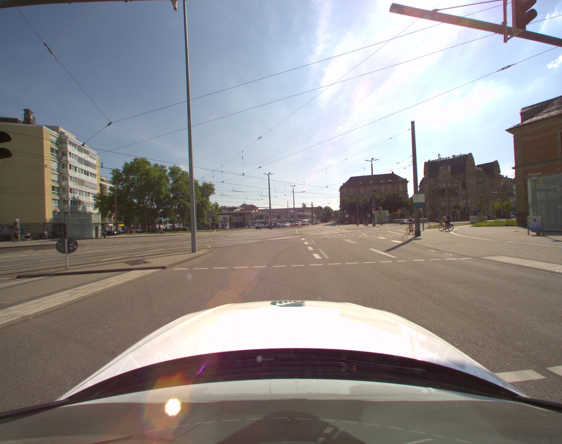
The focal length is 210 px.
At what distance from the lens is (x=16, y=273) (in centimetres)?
783

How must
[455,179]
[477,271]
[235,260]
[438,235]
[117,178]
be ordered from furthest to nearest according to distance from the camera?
[455,179]
[117,178]
[438,235]
[235,260]
[477,271]

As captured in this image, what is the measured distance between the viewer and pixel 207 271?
709cm

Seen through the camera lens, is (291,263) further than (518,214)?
No

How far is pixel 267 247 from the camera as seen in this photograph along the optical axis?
44.5 feet

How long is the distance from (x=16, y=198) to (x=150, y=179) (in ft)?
75.9

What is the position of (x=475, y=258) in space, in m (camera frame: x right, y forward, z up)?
(7.76, 8.57, -1.51)

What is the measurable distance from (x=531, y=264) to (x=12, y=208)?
70.6 metres

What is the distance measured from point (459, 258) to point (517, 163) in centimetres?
2507

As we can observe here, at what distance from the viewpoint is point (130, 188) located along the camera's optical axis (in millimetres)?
54433

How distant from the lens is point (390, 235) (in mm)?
20340

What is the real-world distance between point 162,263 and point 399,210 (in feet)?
268

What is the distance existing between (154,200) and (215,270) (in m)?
56.6

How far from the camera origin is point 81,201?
51.7m

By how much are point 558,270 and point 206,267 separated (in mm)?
11035

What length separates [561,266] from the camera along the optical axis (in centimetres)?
653

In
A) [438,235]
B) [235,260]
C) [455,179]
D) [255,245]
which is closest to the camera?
[235,260]

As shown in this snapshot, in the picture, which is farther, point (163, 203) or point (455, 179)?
point (455, 179)

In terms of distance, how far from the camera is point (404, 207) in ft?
253

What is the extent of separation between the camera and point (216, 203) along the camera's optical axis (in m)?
77.3

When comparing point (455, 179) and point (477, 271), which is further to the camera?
point (455, 179)

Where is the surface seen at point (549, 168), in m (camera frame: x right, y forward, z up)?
(27.03, 21.48, 5.28)

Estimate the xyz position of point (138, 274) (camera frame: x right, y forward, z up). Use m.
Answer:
(-4.65, 6.67, -1.68)
